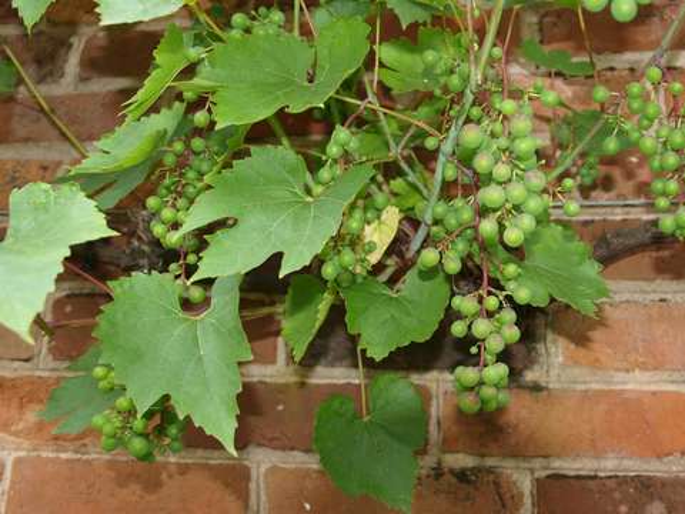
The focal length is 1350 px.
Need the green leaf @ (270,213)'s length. Roughly 0.132 metres
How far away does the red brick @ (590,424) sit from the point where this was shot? Roughly 1.108 metres
